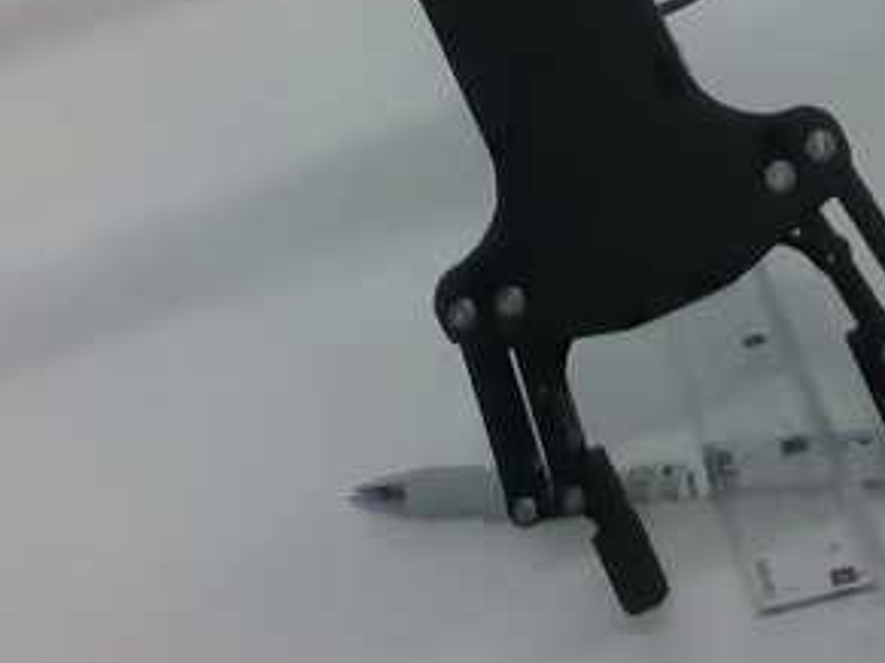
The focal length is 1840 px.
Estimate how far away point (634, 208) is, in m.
0.346
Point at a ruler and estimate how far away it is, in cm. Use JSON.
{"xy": [770, 442], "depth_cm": 42.9}
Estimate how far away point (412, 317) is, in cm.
51.0
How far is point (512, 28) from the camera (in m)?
0.338
